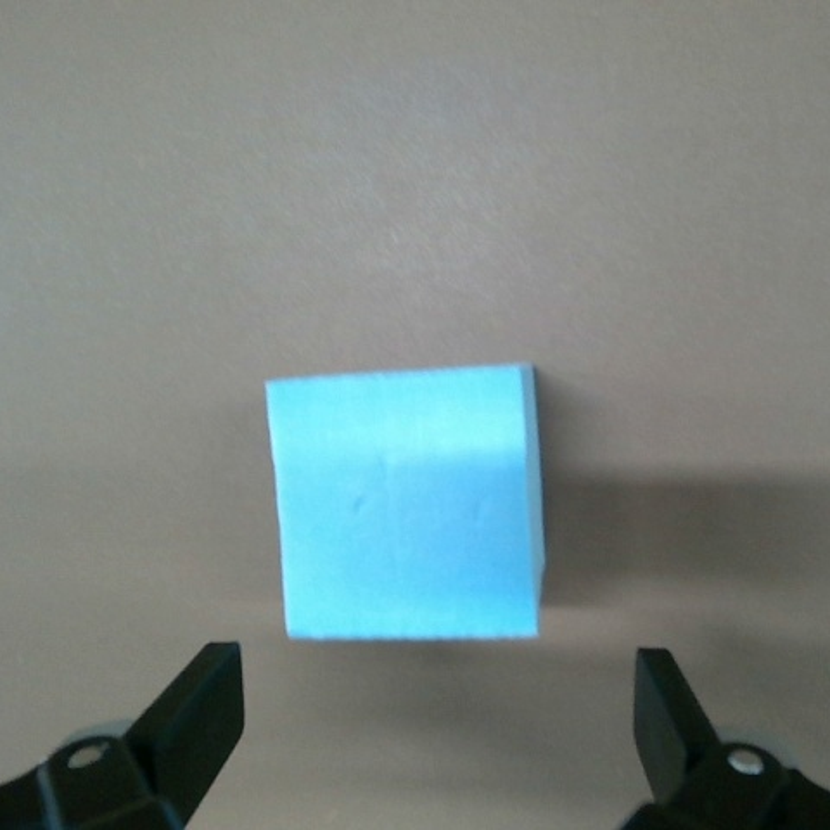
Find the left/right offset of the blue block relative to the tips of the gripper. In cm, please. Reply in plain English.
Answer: Relative to the jaws, the side-to-side position of the blue block is 0.7 cm to the left.
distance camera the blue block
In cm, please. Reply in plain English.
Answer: The blue block is at a depth of 14.8 cm.
